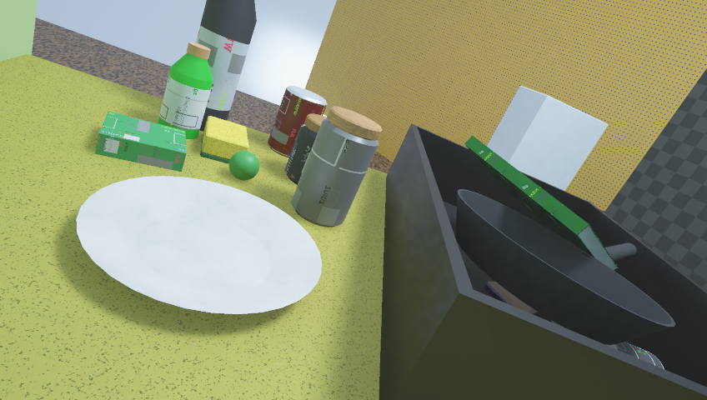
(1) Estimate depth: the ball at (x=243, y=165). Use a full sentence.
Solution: The camera depth at the ball at (x=243, y=165) is 52.9 centimeters.
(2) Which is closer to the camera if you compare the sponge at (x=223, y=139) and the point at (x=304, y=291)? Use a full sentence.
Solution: Between the point at (x=304, y=291) and the sponge at (x=223, y=139), the nearer to the camera turns out to be the point at (x=304, y=291).
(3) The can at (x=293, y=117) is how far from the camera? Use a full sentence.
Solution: From where the picture was taken, the can at (x=293, y=117) is about 67.6 centimeters away.
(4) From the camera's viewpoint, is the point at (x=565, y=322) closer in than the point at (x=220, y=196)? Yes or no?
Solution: Yes
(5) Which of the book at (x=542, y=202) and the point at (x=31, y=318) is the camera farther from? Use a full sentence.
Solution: Given the book at (x=542, y=202) and the point at (x=31, y=318), the farther one from the lens is the book at (x=542, y=202).
